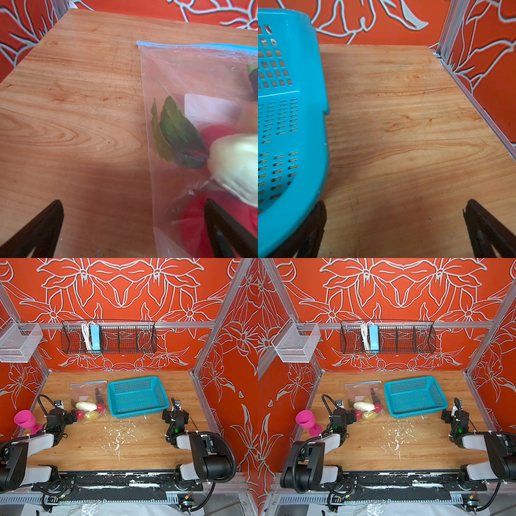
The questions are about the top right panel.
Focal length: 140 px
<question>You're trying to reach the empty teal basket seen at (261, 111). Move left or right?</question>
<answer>Left</answer>
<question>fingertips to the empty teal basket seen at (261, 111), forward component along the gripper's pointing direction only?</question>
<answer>About 5.4 inches</answer>
